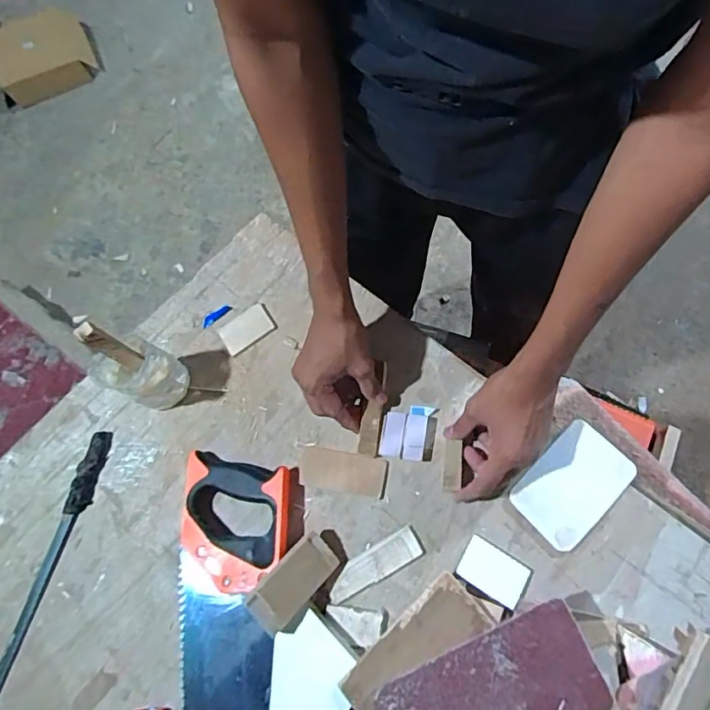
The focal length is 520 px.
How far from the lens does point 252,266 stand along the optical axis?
2.333 ft

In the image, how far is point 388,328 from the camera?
0.646 m

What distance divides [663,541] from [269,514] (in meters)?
0.418

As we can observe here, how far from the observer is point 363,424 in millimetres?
604

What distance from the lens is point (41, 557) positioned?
63.9 cm

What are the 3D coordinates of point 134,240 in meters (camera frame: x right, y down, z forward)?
(-0.654, -0.350, 1.604)

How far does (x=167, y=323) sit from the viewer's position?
70.4 centimetres

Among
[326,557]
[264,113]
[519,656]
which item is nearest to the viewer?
[264,113]

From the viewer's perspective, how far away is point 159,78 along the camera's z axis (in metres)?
1.790

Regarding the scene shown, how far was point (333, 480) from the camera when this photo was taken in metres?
0.609

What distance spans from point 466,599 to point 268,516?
22.8 centimetres

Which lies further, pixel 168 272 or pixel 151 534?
pixel 168 272

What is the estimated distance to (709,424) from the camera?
120.3cm

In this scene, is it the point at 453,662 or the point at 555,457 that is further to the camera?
the point at 555,457

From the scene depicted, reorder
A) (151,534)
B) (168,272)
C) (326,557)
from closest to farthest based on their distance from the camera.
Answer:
(326,557) → (151,534) → (168,272)

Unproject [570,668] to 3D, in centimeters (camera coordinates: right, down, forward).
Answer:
(19.0, 27.2, 47.0)

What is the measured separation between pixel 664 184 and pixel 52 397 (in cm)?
139.6

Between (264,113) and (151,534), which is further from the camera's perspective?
(151,534)

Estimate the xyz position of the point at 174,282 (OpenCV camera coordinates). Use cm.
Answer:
(-51.7, -21.6, 155.2)

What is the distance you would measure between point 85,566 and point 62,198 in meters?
1.451

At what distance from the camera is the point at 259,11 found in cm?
34.7

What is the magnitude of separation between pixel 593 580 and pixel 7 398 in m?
1.367

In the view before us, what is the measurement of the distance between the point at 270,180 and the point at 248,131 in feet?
0.674
